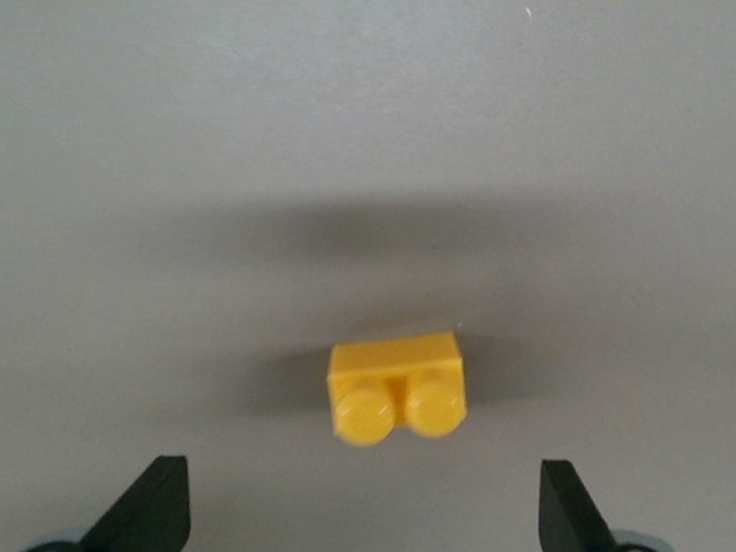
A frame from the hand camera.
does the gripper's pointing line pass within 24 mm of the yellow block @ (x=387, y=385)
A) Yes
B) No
A
